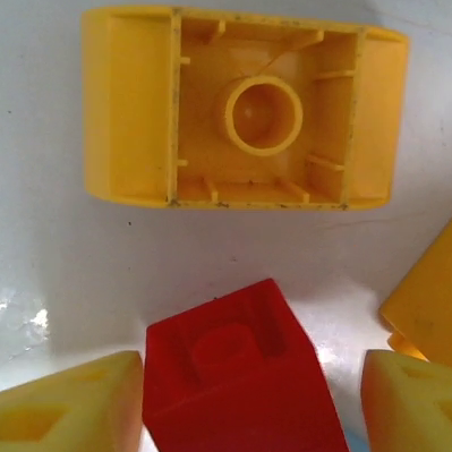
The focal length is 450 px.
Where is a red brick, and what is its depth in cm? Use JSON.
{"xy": [239, 390], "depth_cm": 7.4}
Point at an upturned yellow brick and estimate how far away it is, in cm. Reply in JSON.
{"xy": [245, 107], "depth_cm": 8.5}
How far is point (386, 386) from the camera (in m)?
0.078
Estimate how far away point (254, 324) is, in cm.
9.2
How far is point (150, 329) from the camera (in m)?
0.100
